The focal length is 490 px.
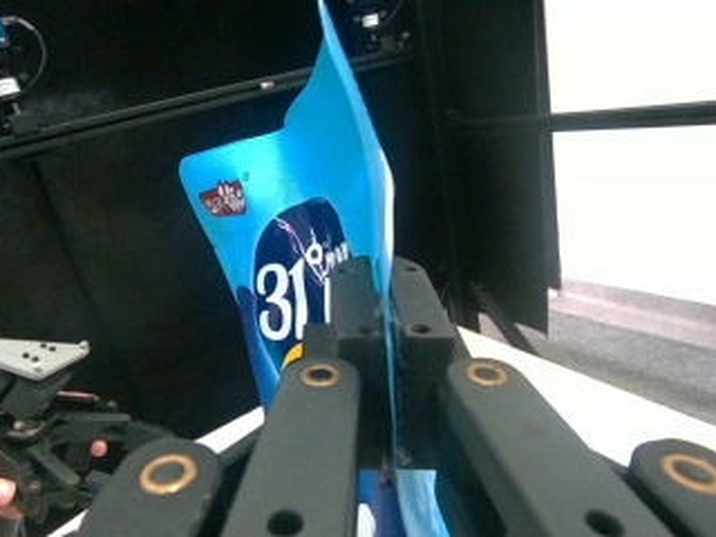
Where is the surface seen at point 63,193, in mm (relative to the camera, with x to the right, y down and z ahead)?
(-651, -166, 1037)

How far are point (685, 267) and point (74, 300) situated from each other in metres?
1.787

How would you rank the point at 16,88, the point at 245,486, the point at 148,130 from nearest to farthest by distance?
the point at 245,486, the point at 16,88, the point at 148,130

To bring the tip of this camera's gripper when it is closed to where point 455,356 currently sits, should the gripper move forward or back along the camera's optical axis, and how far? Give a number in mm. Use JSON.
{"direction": "back", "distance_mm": 32}

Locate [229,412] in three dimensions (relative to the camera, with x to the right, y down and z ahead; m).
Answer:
(-0.377, 0.422, 1.403)

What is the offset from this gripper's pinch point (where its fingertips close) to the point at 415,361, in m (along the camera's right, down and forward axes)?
(0.006, 0.009, -0.034)

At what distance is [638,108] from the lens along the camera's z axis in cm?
105.7

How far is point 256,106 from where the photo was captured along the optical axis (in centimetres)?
123.4

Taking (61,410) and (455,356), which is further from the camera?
(61,410)

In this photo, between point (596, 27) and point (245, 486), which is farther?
point (596, 27)

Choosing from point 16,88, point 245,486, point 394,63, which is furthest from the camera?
point 394,63

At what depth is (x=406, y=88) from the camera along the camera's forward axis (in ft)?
4.734

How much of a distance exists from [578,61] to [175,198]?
133.3 cm

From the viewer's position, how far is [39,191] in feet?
3.300

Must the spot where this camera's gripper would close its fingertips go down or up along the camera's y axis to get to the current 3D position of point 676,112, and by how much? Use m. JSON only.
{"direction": "up", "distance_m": 0.317}

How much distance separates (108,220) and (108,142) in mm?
178

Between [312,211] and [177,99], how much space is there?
3.493 ft

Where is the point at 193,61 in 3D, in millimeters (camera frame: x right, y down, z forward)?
(-397, -499, 1147)

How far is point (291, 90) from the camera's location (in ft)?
4.158

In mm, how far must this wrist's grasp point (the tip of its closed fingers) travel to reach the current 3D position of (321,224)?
58

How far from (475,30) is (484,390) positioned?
1.418 meters

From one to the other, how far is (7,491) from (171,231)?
0.978 metres

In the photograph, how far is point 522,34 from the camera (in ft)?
3.953

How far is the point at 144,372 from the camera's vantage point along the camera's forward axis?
123.0 cm

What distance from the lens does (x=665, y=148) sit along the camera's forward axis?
1511 mm

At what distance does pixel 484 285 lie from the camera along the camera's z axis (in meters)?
1.595

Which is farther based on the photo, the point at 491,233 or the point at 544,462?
the point at 491,233
